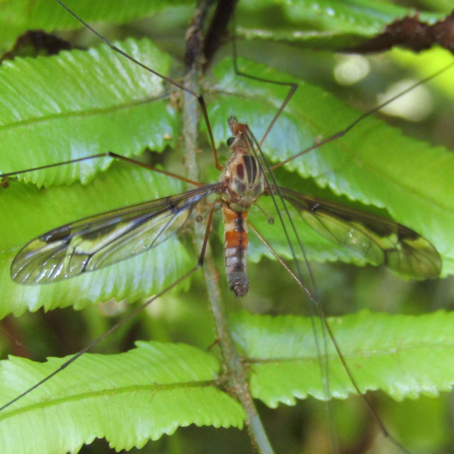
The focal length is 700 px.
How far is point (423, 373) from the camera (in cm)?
5.9
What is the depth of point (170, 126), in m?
0.064
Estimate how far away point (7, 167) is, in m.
0.054
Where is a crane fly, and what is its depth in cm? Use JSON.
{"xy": [233, 202], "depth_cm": 6.4}
